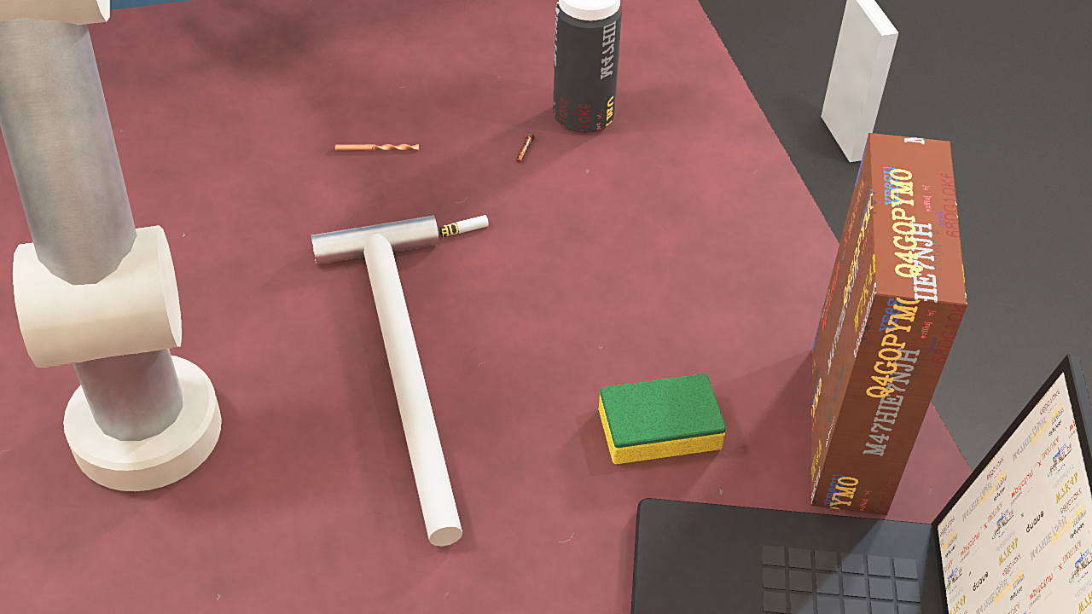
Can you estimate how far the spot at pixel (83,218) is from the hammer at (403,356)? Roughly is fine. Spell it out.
twenty-nine centimetres

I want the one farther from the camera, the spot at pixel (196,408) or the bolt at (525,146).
the bolt at (525,146)

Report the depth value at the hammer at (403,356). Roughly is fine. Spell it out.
one hundred four centimetres

